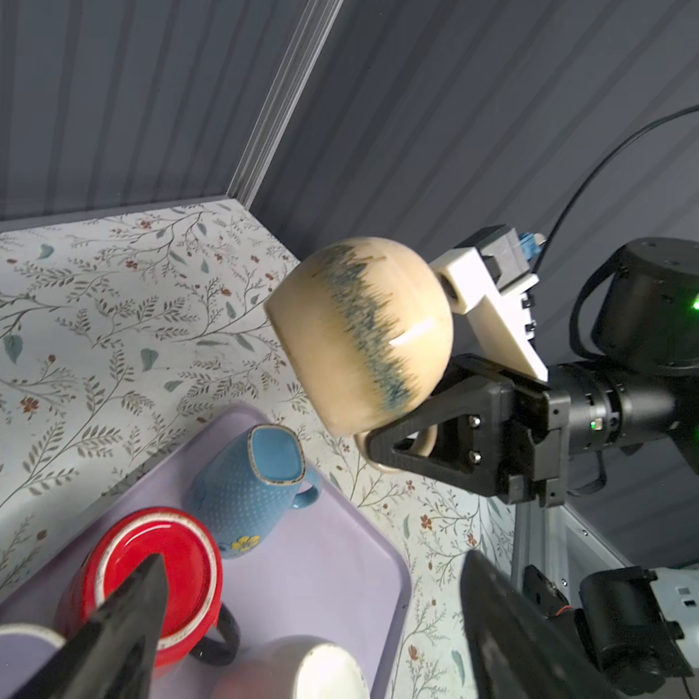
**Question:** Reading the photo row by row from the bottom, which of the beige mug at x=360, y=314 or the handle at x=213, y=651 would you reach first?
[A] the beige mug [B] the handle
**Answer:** B

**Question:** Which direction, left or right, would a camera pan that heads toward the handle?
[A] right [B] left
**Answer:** B

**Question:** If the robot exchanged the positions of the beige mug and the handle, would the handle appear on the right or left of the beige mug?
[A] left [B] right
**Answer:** B

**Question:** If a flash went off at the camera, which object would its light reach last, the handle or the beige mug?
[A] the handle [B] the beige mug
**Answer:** A

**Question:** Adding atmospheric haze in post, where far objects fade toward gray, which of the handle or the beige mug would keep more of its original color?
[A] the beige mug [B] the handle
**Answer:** A

